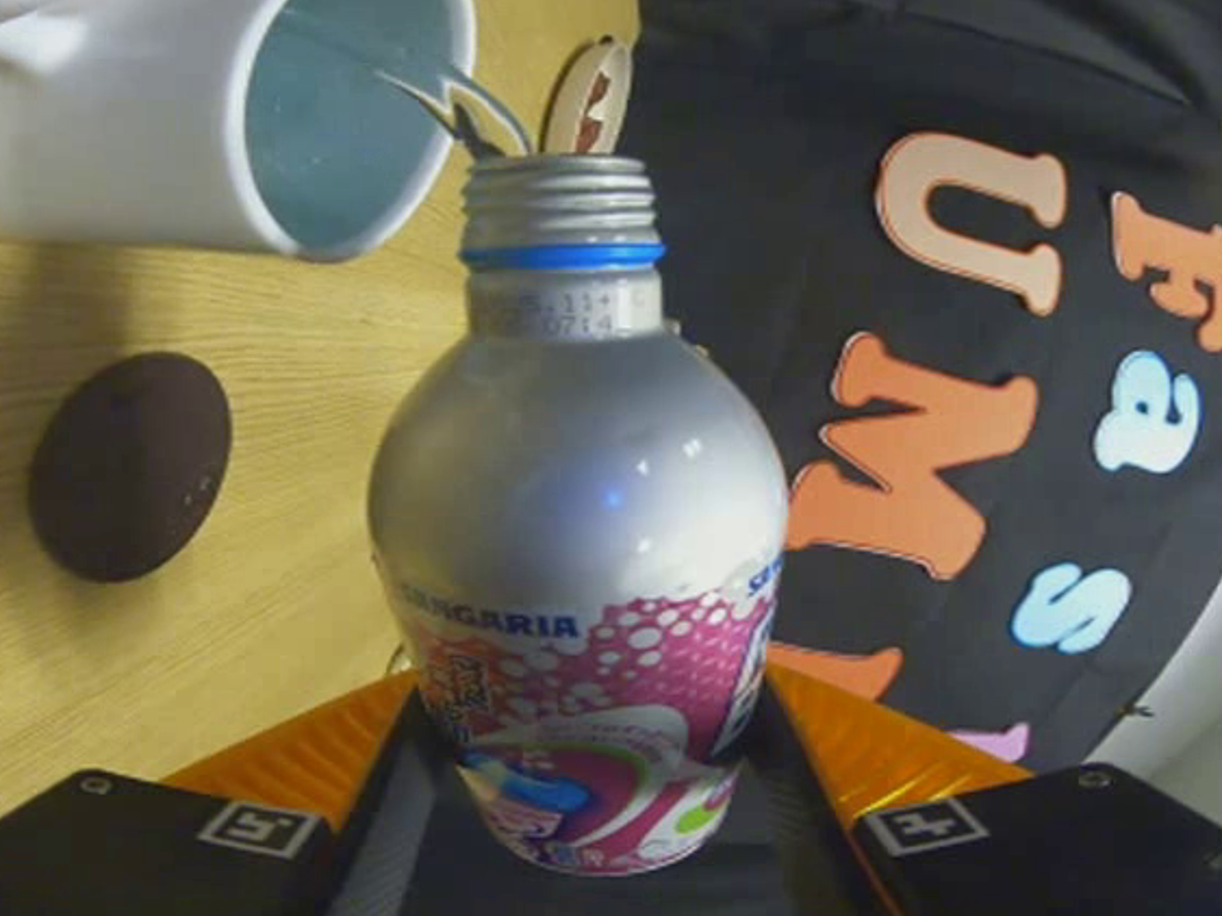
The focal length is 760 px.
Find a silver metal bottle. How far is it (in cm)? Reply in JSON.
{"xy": [582, 495], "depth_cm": 8.3}
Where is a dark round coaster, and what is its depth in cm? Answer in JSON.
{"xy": [148, 398], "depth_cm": 26.2}
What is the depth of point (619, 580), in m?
0.084
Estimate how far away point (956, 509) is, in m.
0.869
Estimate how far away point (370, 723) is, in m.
0.108
